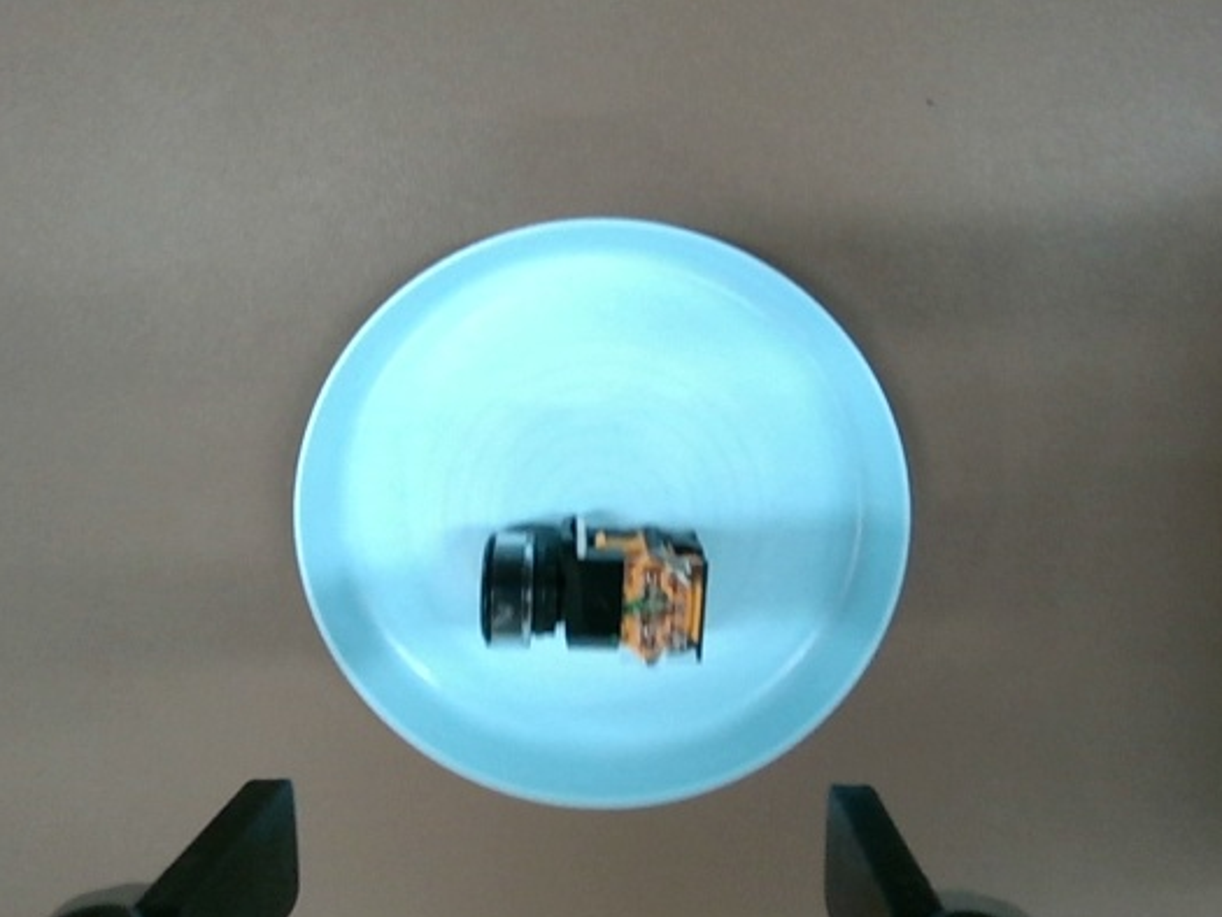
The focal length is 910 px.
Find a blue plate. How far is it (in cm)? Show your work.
Position in the image: (617, 371)
Edges: (294, 513), (908, 513)
Apparent size = 908 - 294 = 614 px
Real size: about 18.7 cm
Distance from the camera = focal length * real size / apparent size = 910 * 18.7 / 614 = 27.7 cm
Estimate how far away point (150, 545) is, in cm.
29.5
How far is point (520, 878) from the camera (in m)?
0.330
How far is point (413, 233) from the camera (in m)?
0.269
